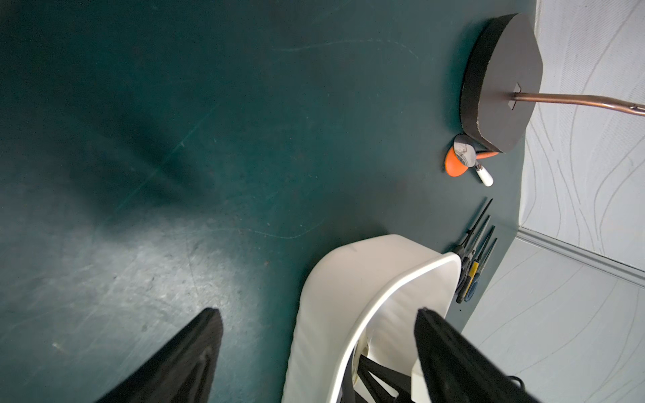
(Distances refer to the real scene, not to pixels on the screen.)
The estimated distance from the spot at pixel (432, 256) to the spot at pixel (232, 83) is 0.18 metres.
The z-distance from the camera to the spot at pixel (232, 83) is 0.11 metres.
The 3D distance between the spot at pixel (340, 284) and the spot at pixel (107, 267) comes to 0.12 metres.
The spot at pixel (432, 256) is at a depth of 0.18 metres.
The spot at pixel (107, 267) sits 0.10 metres from the camera.
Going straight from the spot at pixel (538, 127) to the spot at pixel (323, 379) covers 0.54 metres.
